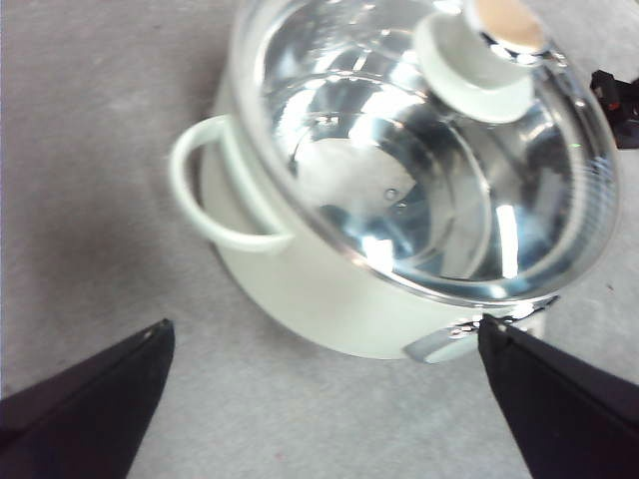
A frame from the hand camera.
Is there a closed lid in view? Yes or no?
Yes
